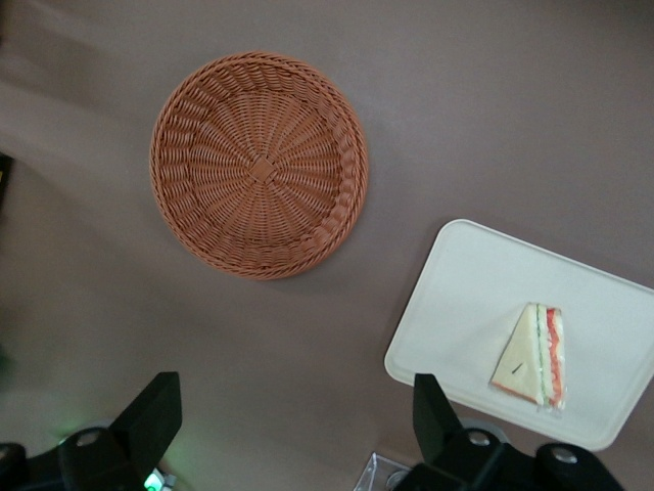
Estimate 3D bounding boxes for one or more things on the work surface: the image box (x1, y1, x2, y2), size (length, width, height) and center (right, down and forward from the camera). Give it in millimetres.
round wicker basket: [150, 52, 368, 279]; [282, 282, 59]; [-90, -103, 547] mm

